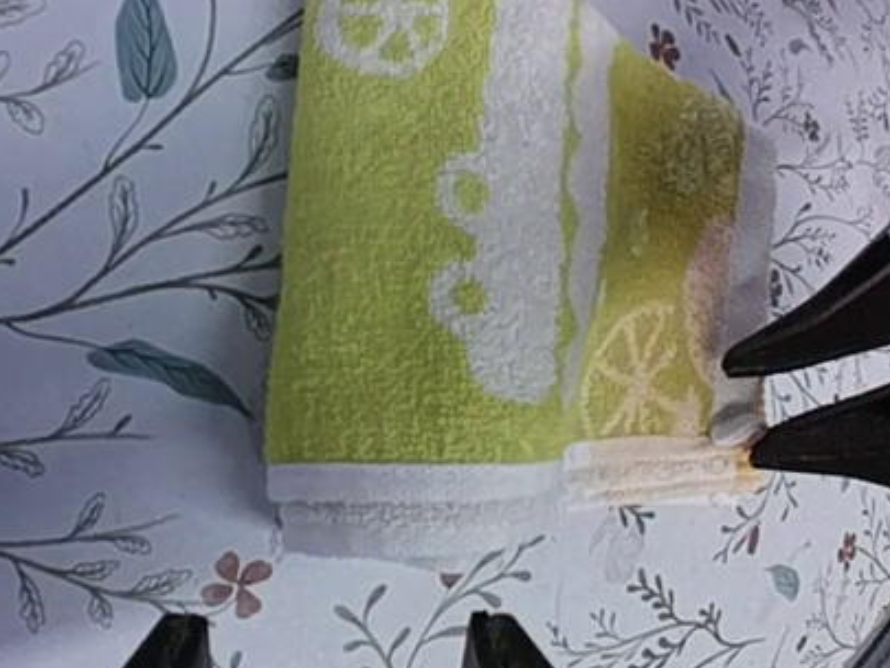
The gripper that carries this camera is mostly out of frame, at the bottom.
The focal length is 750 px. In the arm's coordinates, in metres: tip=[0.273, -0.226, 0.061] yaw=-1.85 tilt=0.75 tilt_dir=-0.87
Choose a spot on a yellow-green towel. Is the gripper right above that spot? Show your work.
Yellow-green towel: pixel (530, 218)
Going straight down, the gripper lands at: (211, 561)
Gap right in the image ~ 0.052 m
Gap up in the image ~ 0.069 m
Image right, in the arm's axes = (cos(yaw), sin(yaw)) = (cos(-1.85), sin(-1.85)) = (-0.276, -0.961)
Image up, in the arm's axes = (-sin(yaw), cos(yaw)) = (0.961, -0.276)
Move = gap right * image right + gap up * image up = 0.052 * (-0.276, -0.961) + 0.069 * (0.961, -0.276) = (0.052, -0.069) m
New position = tip + move = (0.273, -0.226) + (0.052, -0.069) = (0.325, -0.295) m
Length of the move = sqrt(0.052**2 + (-0.069)**2) = 0.086 m
Lined up (within 0.02 m)? 0.086 >= 0.02, so no
